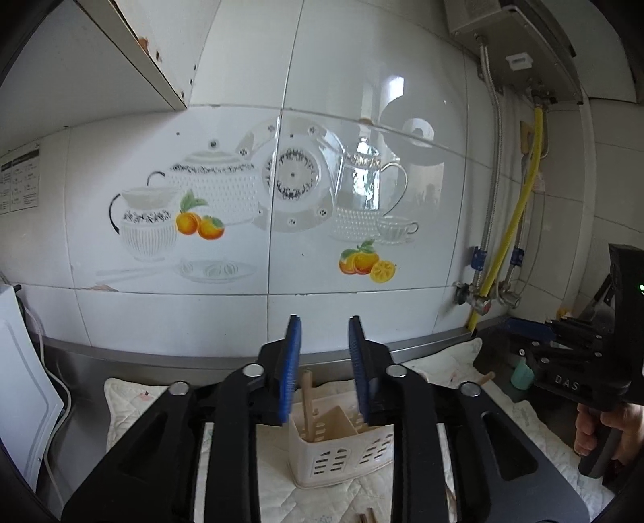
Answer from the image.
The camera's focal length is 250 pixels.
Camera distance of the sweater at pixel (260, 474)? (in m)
Sweater not visible.
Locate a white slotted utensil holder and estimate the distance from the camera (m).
(337, 454), 0.215 meters
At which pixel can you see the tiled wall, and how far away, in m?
(282, 202), 0.310 meters
